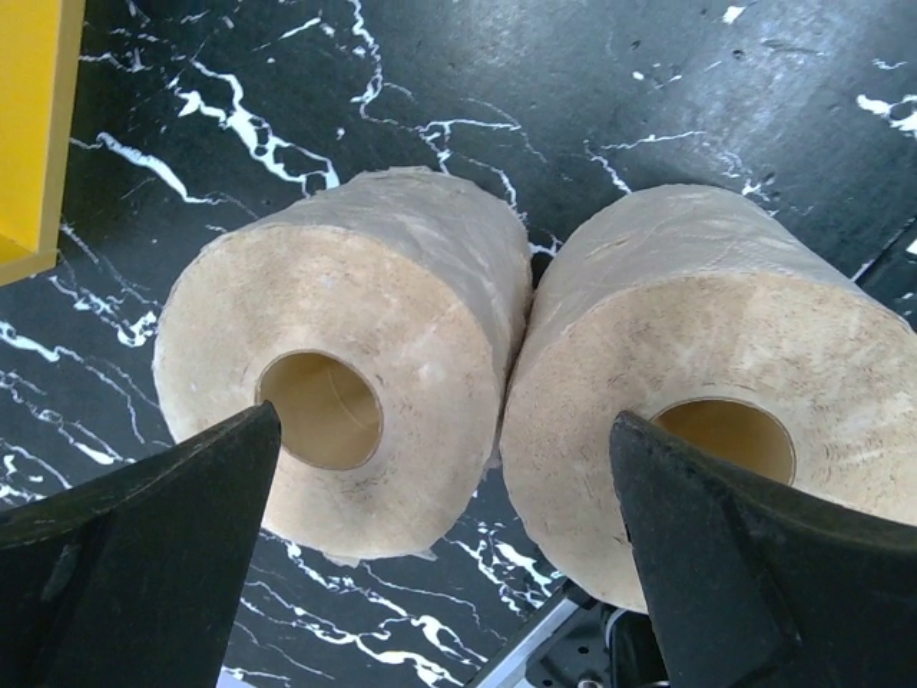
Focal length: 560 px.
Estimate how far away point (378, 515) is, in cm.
17.7
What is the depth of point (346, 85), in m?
0.23
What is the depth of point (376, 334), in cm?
14.9
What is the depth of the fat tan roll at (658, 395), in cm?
12.9
